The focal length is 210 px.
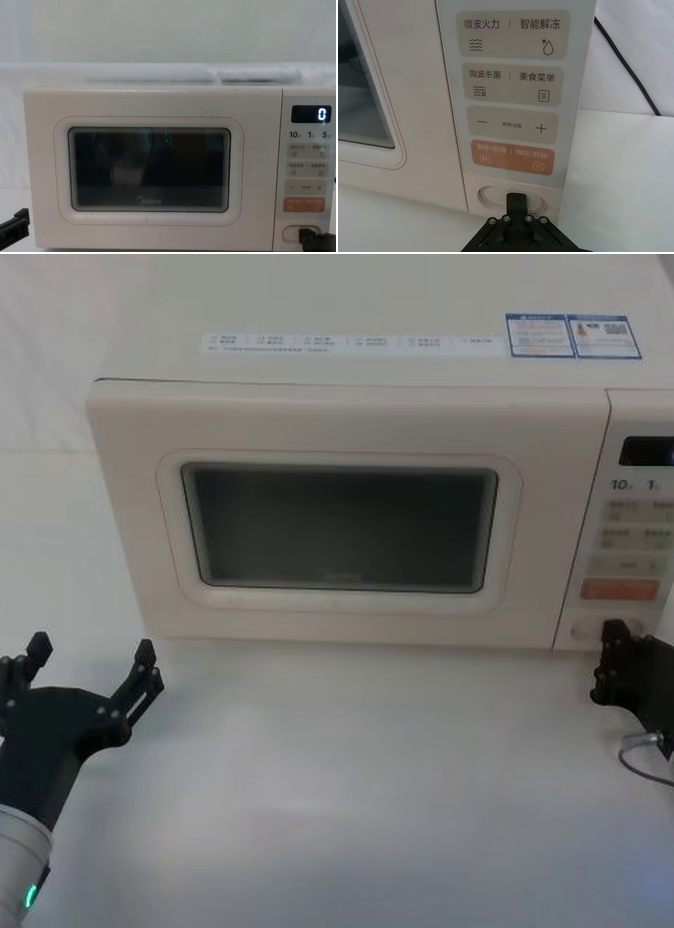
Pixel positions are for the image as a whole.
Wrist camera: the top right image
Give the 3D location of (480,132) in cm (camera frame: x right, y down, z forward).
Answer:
(-1.8, 0.2, 14.1)

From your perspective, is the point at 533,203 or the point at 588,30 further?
the point at 533,203

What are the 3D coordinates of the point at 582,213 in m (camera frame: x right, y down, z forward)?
(0.075, 0.085, 0.209)

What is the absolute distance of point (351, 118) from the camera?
17.7 centimetres

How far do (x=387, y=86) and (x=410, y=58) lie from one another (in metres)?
0.03

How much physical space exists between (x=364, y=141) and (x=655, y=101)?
1.492 feet

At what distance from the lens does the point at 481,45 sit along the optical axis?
112 mm

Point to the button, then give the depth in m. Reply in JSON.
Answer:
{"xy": [492, 197], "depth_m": 0.173}

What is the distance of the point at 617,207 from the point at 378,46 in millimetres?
252

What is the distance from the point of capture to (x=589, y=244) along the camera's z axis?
180mm

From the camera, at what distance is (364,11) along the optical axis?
12.2 centimetres

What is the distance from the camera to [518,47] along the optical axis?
4.26 inches

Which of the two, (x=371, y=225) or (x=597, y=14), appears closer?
(x=371, y=225)

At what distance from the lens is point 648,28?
0.33 m

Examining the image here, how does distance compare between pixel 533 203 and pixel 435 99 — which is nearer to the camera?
pixel 435 99

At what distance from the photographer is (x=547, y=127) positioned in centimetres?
12.7

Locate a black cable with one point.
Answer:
(626, 64)

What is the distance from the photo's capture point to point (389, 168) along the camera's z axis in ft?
0.62

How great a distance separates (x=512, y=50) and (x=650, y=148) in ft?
0.96
